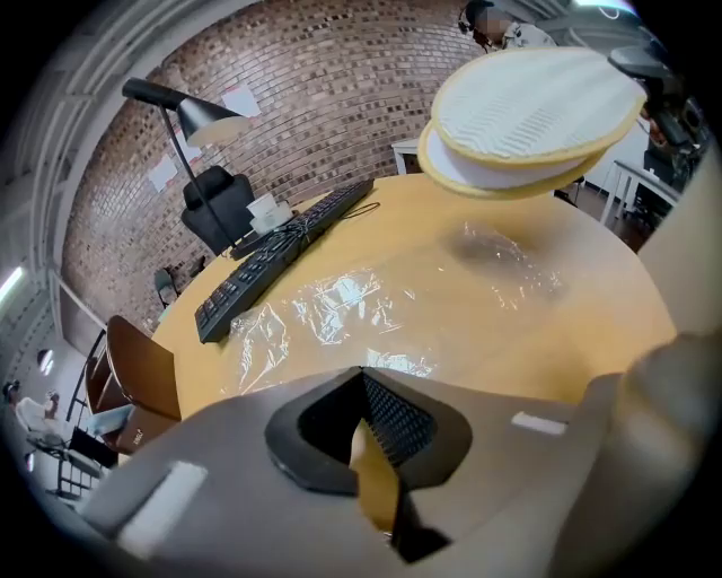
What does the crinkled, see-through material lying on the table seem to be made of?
Clear plastic
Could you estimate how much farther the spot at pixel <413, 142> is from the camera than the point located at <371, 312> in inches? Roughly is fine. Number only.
35
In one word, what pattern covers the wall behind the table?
Brick
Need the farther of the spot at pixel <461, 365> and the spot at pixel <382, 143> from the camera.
spot at pixel <382, 143>
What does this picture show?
A wide-angle view from a gripper over a round wooden-toned table with a keyboard, a desk lamp, a cup and clear plastic on it, in a room with a brick wall.
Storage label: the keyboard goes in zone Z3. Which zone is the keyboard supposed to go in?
Zone Z3
